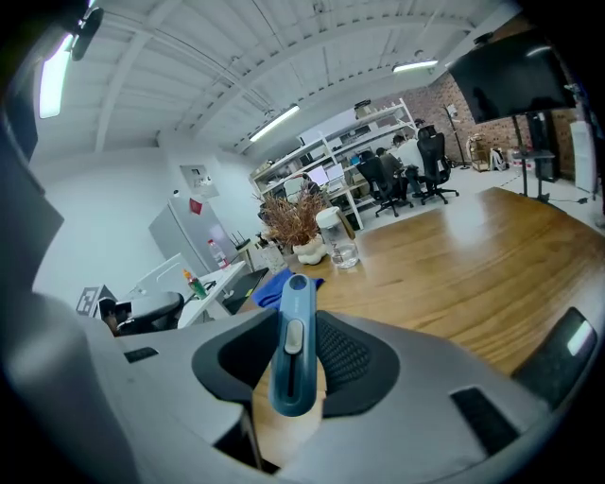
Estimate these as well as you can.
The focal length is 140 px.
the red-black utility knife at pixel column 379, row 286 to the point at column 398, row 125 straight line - no red-black utility knife in view
the point at column 353, row 324 or the point at column 336, row 144 in front - the point at column 353, row 324
the point at column 228, row 203 camera range - 7ft
utility knife (x, y) - column 290, row 346
